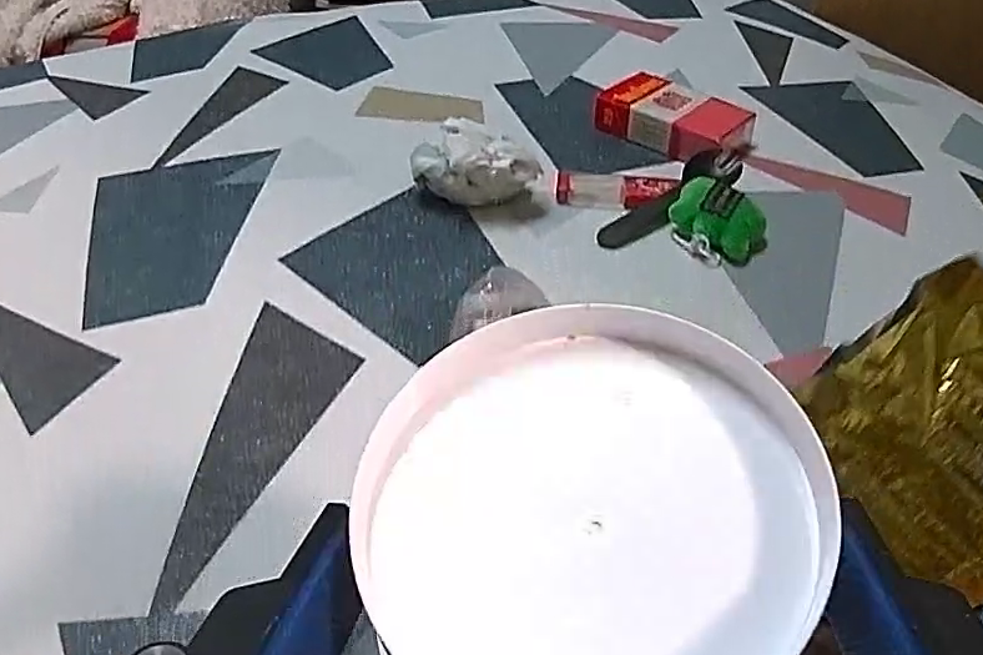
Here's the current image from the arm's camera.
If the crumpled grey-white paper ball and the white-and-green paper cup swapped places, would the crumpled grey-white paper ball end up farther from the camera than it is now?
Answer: no
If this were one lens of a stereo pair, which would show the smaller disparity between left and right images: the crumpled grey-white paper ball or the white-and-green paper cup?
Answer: the crumpled grey-white paper ball
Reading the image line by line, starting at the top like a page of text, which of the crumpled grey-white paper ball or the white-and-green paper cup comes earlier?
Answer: the crumpled grey-white paper ball
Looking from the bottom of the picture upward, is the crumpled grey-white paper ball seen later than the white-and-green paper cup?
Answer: yes
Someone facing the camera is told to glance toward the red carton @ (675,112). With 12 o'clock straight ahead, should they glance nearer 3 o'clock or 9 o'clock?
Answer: 9 o'clock
